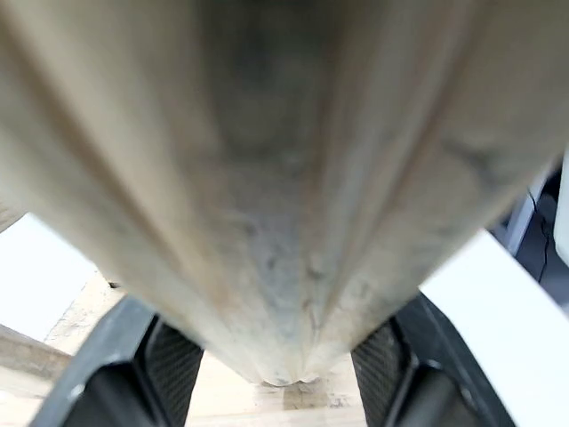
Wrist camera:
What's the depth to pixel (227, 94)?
~31 millimeters.
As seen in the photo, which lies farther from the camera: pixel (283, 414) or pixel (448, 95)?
Pixel (283, 414).
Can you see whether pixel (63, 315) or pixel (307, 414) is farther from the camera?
Pixel (63, 315).
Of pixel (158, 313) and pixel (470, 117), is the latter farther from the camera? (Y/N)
N.
